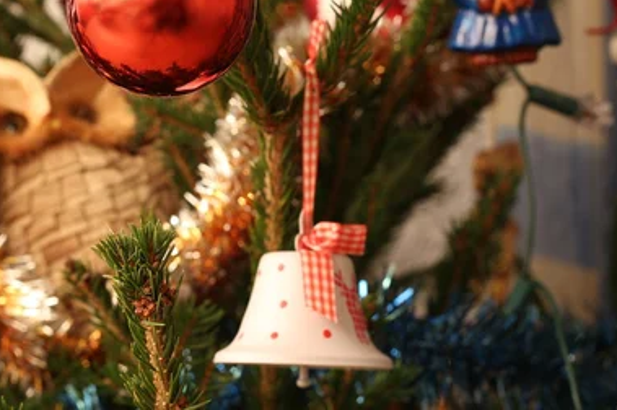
| longest extent of the red gingham ribbon at column 324, row 235 | 10 centimetres. |
| the red christmas ball ornament at column 160, row 2 camera distance | 50 centimetres. |
